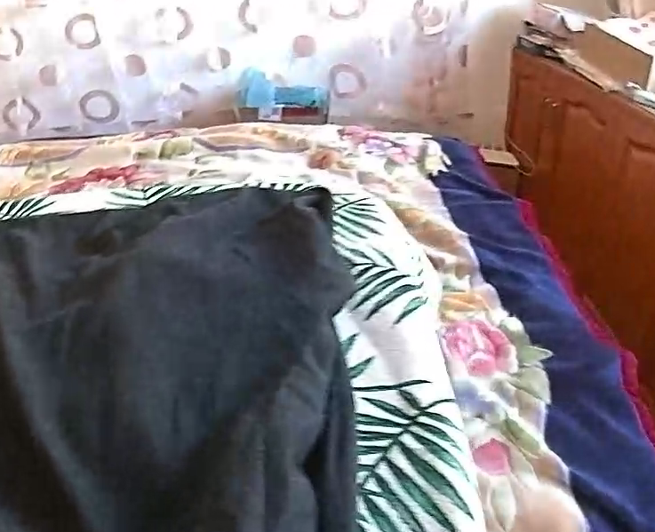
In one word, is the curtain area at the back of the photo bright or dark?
Bright
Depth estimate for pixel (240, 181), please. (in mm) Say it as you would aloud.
one thousand eighty-nine millimetres
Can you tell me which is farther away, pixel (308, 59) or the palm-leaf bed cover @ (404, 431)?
pixel (308, 59)
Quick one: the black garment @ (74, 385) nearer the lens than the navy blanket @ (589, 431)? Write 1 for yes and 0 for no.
1
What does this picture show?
A black piece of fabric lies on a bed layered with leaf-print, floral and navy covers, with a patterned curtain behind and a wooden cabinet to the right.
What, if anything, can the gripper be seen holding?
No gripper is visible
